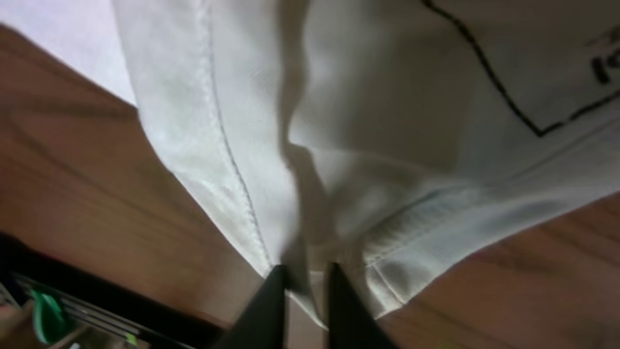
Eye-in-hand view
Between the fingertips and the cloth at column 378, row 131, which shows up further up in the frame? the cloth at column 378, row 131
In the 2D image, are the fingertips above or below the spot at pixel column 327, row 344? above
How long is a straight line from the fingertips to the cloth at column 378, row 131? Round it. 2 inches
